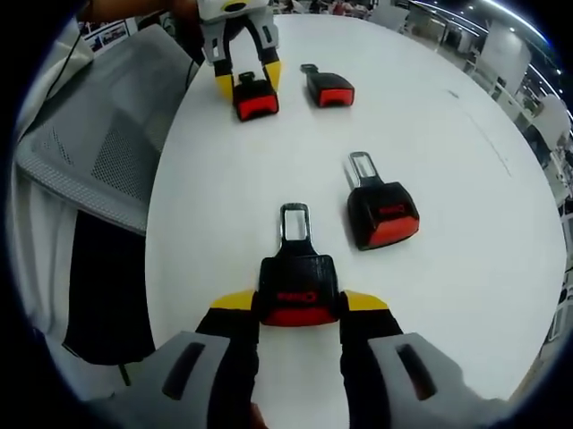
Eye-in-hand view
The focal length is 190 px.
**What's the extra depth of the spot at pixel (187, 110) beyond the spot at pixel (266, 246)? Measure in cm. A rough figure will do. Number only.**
10

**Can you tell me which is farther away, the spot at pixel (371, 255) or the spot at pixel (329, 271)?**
spot at pixel (371, 255)

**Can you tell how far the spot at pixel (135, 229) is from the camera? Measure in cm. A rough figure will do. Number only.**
15

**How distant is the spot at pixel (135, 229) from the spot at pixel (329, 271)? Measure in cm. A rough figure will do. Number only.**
19

